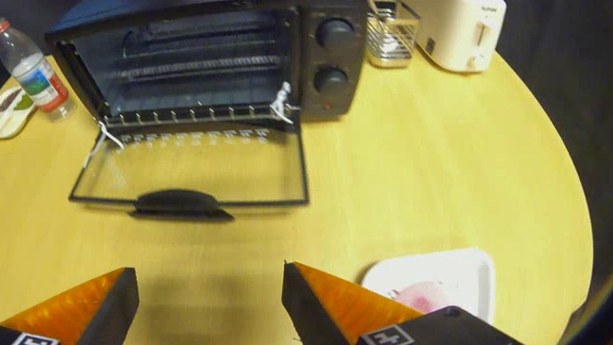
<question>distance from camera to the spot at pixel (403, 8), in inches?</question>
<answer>18.2in</answer>
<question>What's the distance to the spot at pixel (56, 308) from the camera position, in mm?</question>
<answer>79mm</answer>
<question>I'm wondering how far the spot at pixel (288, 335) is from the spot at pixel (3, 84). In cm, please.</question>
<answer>96.4cm</answer>
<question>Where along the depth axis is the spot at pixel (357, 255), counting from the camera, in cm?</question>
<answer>29.9cm</answer>
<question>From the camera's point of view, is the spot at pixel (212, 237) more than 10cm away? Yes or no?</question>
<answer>yes</answer>
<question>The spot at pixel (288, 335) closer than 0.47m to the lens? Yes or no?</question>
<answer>yes</answer>
